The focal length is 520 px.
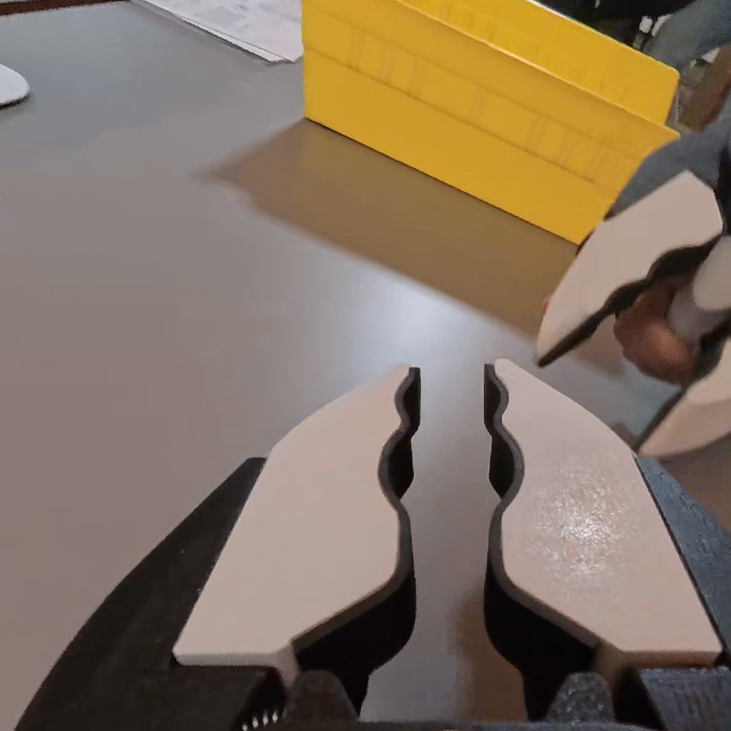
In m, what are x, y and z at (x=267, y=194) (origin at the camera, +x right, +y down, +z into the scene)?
(-0.057, -0.107, 0.359)

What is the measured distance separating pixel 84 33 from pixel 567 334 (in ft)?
1.55

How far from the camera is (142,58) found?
1.503 ft

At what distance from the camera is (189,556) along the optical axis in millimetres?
81

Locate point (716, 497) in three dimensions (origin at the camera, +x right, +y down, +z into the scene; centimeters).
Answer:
(18.7, 7.0, 24.2)

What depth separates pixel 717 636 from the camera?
2.18 inches

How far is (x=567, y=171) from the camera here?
1.215 ft

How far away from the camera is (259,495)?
9.0cm

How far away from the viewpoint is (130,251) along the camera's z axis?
11.54 inches

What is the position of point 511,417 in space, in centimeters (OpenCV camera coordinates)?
(3.1, 1.1, 10.2)

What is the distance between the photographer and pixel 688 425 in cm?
13.7

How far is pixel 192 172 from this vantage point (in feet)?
1.18

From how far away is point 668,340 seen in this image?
0.21 m
